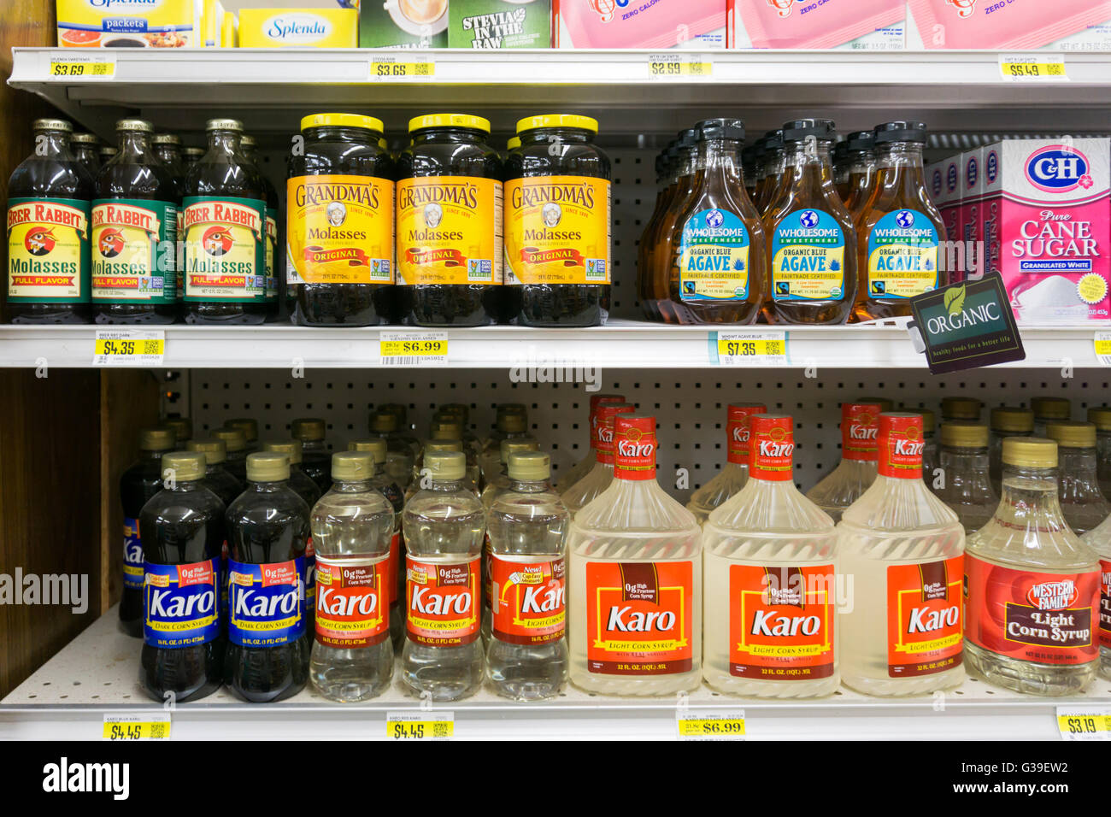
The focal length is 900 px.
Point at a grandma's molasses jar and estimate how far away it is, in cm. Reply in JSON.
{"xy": [558, 225], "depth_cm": 74.7}
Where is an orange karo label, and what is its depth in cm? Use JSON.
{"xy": [925, 617], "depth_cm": 75.1}
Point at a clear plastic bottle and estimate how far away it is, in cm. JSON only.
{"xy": [771, 580], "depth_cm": 74.5}
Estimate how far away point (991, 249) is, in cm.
82.8
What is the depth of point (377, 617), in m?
0.76
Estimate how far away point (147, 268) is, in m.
0.77
